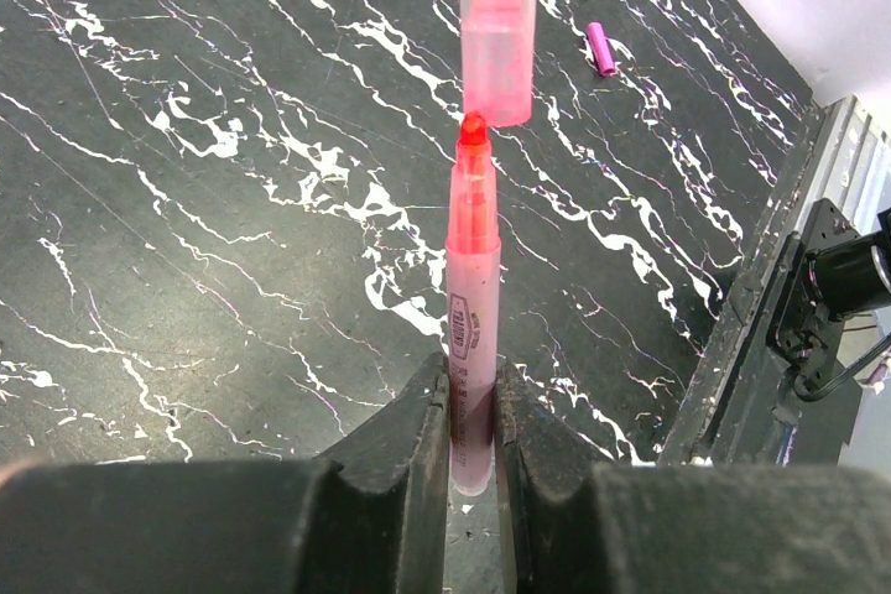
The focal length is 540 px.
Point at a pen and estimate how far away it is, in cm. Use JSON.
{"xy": [473, 240], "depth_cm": 10.1}
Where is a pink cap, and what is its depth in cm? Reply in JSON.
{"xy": [597, 40], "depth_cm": 42.7}
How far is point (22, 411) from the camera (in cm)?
20.7
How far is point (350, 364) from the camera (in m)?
0.27
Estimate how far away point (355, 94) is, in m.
0.32
